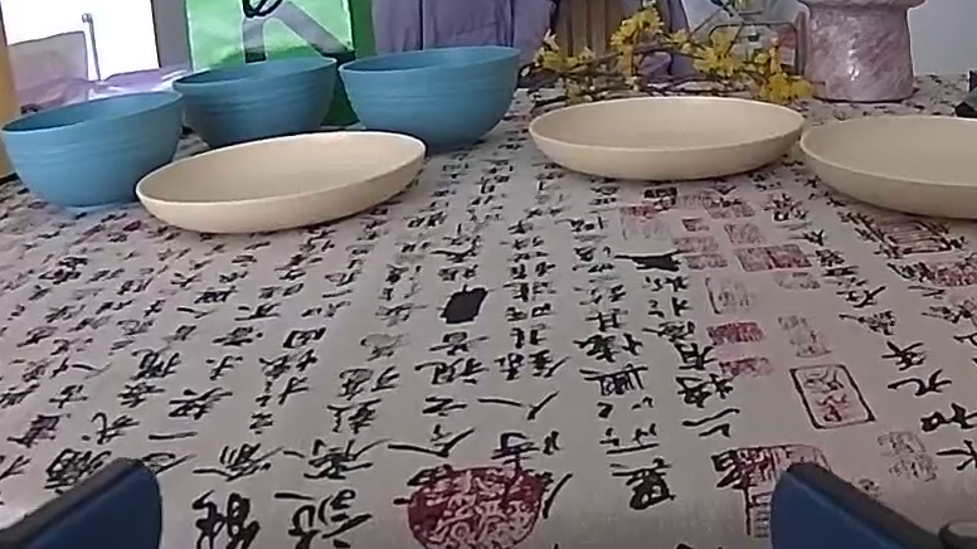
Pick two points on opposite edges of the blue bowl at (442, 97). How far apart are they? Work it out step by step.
True size ≈ 12.5 cm
Edges: (354, 108), (513, 90)
Apparent size = √((513 - 354)² + (108 - 90)²) = 160 px
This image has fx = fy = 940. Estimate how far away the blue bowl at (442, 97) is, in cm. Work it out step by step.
Distance = focal length · true size / apparent size = 940 · 12.5 / 160 = 73.4 cm
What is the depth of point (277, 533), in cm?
27.2
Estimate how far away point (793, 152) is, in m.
0.660
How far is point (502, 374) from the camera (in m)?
0.359
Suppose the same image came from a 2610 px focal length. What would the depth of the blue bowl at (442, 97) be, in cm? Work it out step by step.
Distance = focal length · true size / apparent size = 2610 · 12.5 / 160 = 203.9 cm
